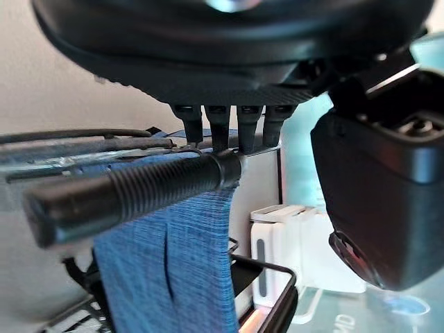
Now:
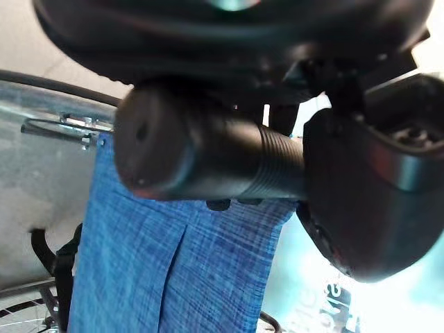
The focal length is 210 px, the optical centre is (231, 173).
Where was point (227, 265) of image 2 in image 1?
[200, 246]
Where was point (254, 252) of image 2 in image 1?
[212, 232]
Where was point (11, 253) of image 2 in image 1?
[47, 288]
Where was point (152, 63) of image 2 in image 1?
on the gripper
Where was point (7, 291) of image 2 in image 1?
[59, 318]
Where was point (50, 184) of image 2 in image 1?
hidden
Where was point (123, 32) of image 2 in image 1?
on the gripper
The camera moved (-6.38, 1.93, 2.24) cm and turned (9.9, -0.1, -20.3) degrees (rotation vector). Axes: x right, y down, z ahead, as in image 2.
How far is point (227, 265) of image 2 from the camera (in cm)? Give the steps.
Same point in image 1: (200, 246)
Lens distortion: small
Without the rotation = (200, 246) rotated by (-9.9, 0.1, 20.3) degrees = (166, 272)
Disparity in x = 166 - 227 = -61 px
Pixels from centre = 166 - 231 = -65 px
Depth = (focal length * move right - pixels from centre * move ahead) / disparity = (210 * (-6.38) - (-65) * 2.24) / (-61) = (-1339.8 - (-145.6)) / (-61) = -1194.2 / (-61) = 19.6 cm
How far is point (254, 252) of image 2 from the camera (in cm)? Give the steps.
Same point in image 1: (212, 232)
Lens distortion: small
Without the rotation = (212, 232) rotated by (-9.9, 0.1, 20.3) degrees = (184, 262)
Disparity in x = 184 - 254 = -70 px
Pixels from centre = 184 - 231 = -47 px
Depth = (focal length * move right - pixels from centre * move ahead) / disparity = (210 * (-6.38) - (-47) * 2.24) / (-70) = (-1339.8 - (-105.28)) / (-70) = -1234.52 / (-70) = 17.6 cm
